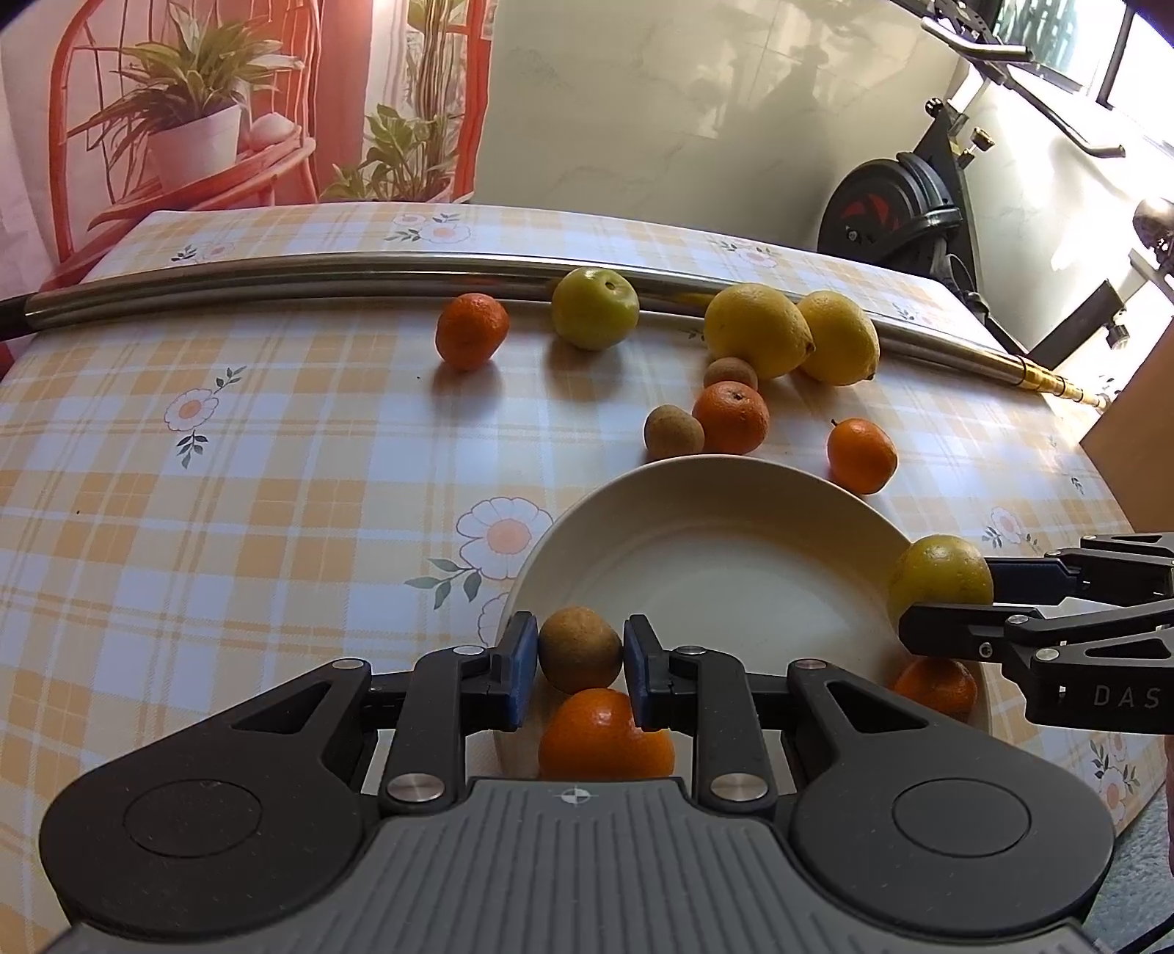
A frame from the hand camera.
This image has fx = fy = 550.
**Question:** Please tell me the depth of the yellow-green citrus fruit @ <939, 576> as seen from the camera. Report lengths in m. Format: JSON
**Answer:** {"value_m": 0.167}

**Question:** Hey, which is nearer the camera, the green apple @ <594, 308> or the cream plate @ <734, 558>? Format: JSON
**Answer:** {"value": "cream plate"}

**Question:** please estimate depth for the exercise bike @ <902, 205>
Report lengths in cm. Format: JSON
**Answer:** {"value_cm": 97.6}

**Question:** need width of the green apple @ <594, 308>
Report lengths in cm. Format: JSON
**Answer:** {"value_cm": 4.7}

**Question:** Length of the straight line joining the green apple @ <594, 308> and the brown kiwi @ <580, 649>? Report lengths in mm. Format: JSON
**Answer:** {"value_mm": 190}

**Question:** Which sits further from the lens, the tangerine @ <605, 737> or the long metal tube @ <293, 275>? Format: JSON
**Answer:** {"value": "long metal tube"}

